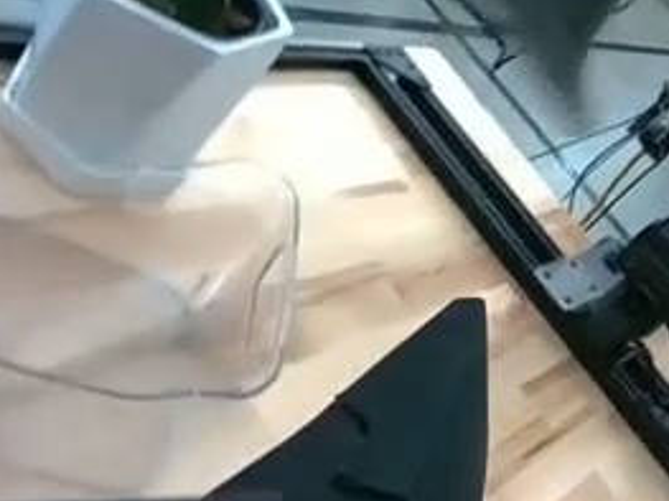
Q: From where this photo was taken, how far away is pixel 199,398?
A: 51 cm
Q: Could you tell me how far apart pixel 339,334 and pixel 278,166 really are?
A: 16 cm
Q: Distance of pixel 199,398 relative to pixel 502,97?
A: 269 cm
Q: How long would a straight line from pixel 189,403 to pixel 131,69 be?
A: 19 cm
Q: Say which is nearer to the lens: pixel 189,403 or pixel 502,97.
A: pixel 189,403
Q: How much distance separates the camera from pixel 339,334?
A: 60 cm
Q: In this picture, how far from the camera is pixel 278,166?
A: 69 cm
